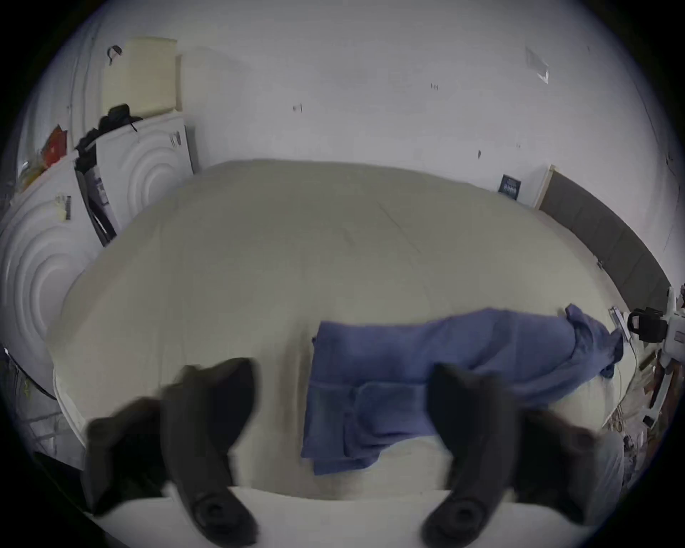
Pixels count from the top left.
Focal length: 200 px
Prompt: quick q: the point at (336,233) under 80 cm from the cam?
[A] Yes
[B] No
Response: A

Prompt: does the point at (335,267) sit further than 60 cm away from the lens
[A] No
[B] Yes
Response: A

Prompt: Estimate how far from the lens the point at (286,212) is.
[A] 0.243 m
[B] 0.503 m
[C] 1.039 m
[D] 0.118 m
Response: B

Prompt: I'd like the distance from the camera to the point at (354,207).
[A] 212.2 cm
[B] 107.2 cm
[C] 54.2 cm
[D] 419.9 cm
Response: C

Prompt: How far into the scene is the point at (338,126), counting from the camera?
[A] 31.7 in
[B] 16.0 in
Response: A

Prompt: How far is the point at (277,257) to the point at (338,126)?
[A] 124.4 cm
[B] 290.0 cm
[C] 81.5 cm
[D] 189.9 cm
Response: C

